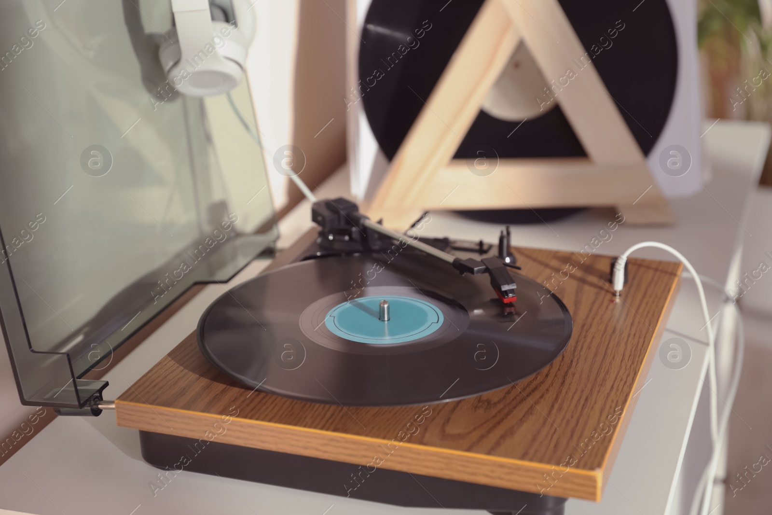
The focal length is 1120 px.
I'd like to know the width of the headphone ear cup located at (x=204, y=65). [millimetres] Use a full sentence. Measured across, the headphone ear cup located at (x=204, y=65) comes to 76 mm.
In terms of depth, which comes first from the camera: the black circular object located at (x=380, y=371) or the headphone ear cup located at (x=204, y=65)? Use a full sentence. Looking at the black circular object located at (x=380, y=371) and the headphone ear cup located at (x=204, y=65), the camera sits closer to the black circular object.
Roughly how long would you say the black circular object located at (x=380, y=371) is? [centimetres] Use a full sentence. Tip to tip, the black circular object located at (x=380, y=371) measures about 29.3 cm.
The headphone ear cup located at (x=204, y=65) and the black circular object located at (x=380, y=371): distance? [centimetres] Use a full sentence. distance from the headphone ear cup located at (x=204, y=65) to the black circular object located at (x=380, y=371) is roughly 35.9 cm
